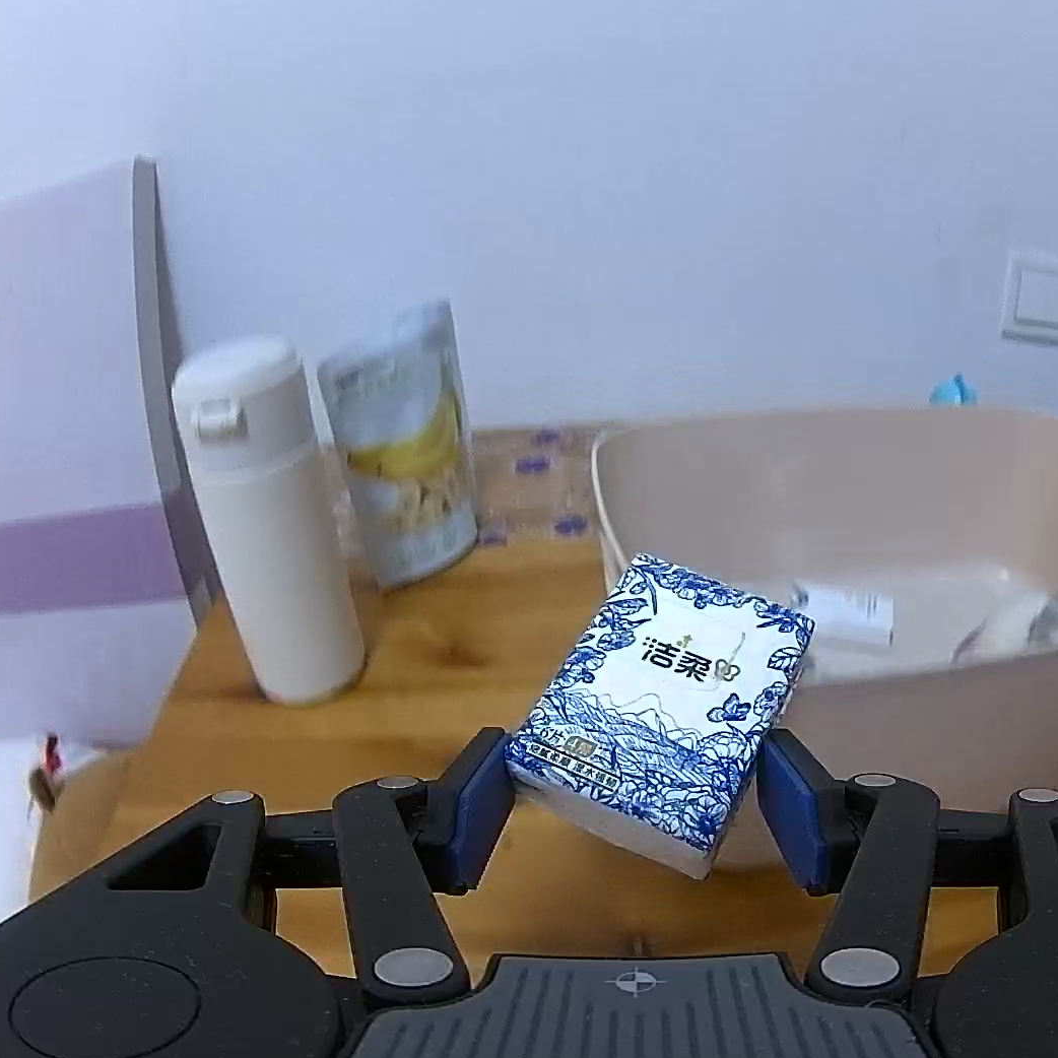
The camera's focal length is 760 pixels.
1. To grab the blue-and-white floral tissue pack from the side while staying clear of the white flask, approach from its right or left side, camera's view?
A. right B. left
A. right
2. In a camera frame with z pointing forward, is the z-offset from the white flask to the blue-and-white floral tissue pack negative or positive?
A. positive B. negative
B. negative
3. After a 180-degree roll of the camera about its lens axis, is the blue-and-white floral tissue pack pictured to the left or right of the white flask?
A. right B. left
B. left
4. When the beige plastic basket at (946, 512) is dragged toward the photo's centre, which side of it leads, right or left?
A. right B. left
B. left
